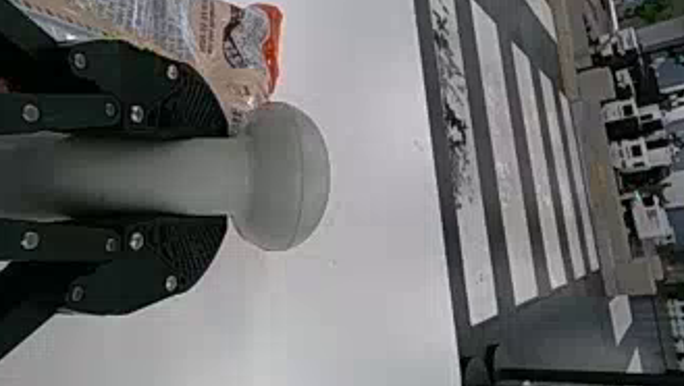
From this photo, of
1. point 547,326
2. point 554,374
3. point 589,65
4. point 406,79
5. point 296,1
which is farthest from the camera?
point 589,65

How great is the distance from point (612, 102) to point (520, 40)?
4828mm

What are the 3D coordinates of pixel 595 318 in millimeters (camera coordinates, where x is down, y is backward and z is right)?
(1397, -4881, 2815)

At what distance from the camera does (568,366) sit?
145.82 inches

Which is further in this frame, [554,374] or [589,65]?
[589,65]

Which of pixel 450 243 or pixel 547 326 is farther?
pixel 547 326

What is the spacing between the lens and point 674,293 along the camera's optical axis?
1203.3cm

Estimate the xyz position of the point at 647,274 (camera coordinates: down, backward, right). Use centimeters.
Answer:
(107.4, -566.9, 398.6)

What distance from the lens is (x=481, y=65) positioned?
3211 mm

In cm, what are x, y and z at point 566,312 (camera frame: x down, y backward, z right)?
(105.8, -390.9, 198.7)

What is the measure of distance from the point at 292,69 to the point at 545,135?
457.7cm

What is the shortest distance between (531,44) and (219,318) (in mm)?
5099

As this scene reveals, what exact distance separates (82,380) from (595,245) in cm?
631.7

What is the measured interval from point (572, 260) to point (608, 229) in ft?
6.76

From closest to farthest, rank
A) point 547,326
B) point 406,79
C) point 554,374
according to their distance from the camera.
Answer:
1. point 406,79
2. point 554,374
3. point 547,326

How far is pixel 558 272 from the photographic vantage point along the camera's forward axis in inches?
154.38

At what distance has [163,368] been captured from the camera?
0.28 meters

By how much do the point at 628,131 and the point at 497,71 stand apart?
19.680ft

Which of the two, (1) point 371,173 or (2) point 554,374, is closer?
(1) point 371,173

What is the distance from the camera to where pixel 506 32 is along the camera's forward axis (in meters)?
3.90

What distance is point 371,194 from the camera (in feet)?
1.55

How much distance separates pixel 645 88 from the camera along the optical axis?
27.562 ft

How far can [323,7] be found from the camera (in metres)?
0.46
